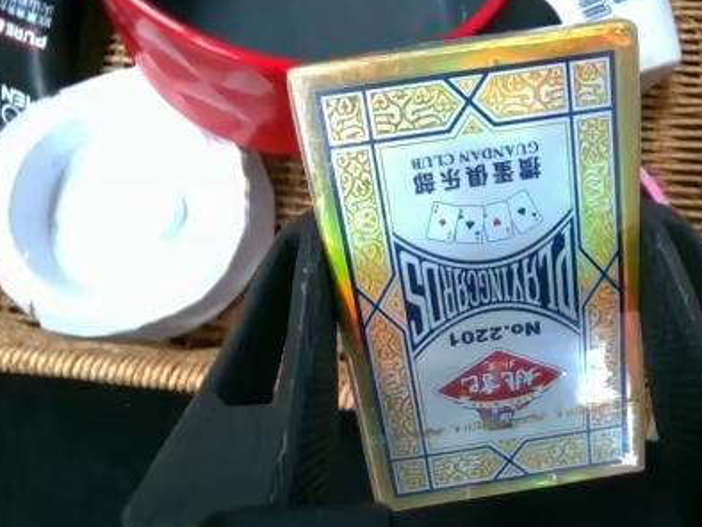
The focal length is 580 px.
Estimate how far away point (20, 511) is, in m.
0.23
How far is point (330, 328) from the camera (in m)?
0.10
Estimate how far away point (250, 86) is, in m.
0.17
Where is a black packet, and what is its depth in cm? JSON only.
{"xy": [13, 41], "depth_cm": 23.0}
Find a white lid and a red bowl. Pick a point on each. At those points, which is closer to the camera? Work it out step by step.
White lid: at (125, 202), depth ≈ 21.4 cm
Red bowl: at (220, 81), depth ≈ 16.7 cm
Depths: 16.7 < 21.4
Closer: red bowl
